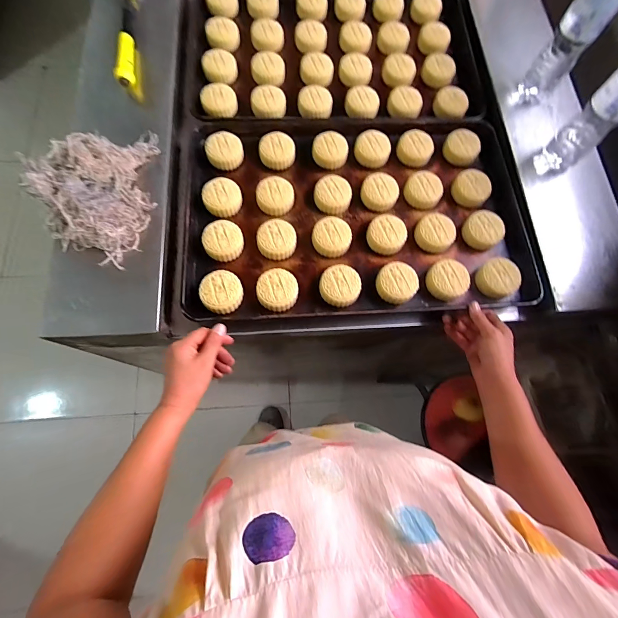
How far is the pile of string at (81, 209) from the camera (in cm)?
56.0
